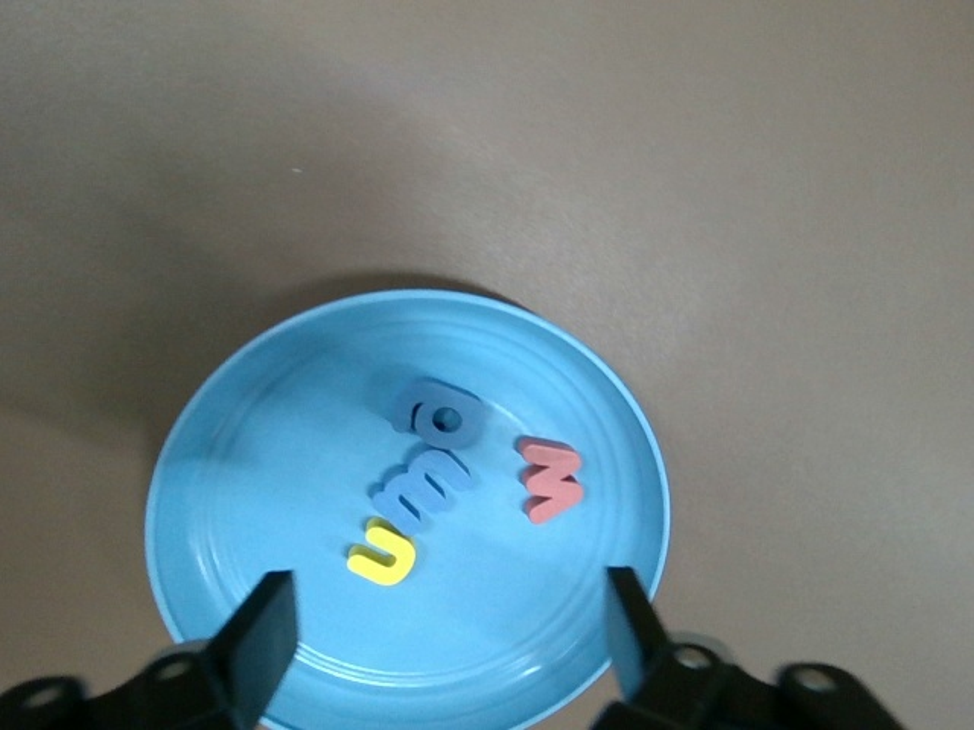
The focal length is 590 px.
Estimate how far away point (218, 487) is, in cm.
22.0
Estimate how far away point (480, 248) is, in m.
0.224
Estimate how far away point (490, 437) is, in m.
0.237
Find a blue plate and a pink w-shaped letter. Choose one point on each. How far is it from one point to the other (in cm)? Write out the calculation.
Blue plate: at (489, 637), depth ≈ 25.7 cm
Pink w-shaped letter: at (553, 460), depth ≈ 23.8 cm
Difference in the image plane ≈ 8.5 cm
Depth difference = 25.7 - 23.8 = 1.9 cm
Total distance = sqrt(difference in the image plane^2 + depth difference^2) = sqrt(8.5^2 + 1.9^2) = 8.7 cm
